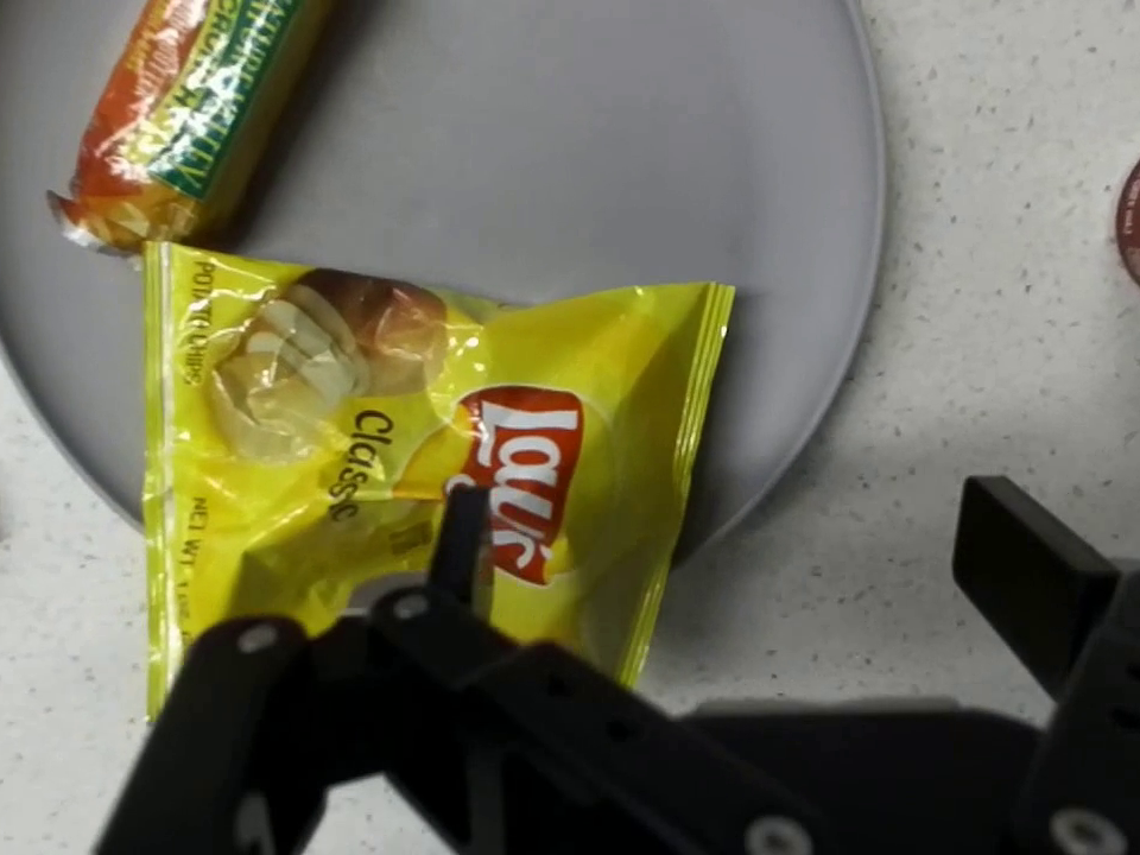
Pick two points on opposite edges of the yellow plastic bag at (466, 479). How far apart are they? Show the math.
Physical span ≈ 15.1 cm
Opposite edges: (147, 478), (689, 481)
Span in the image = √((689 − 147)² + (481 − 478)²) = 542 px
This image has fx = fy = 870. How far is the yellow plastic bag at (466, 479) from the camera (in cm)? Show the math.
Distance from the camera = focal length × physical span / span in the image = 870 × 15.1 / 542 = 24.2 cm
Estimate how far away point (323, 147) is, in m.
0.256
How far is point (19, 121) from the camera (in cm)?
25.0
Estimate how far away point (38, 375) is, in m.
0.265
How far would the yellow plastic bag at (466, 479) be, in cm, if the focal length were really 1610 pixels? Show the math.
Distance from the camera = focal length × physical span / span in the image = 1610 × 15.1 / 542 = 44.9 cm
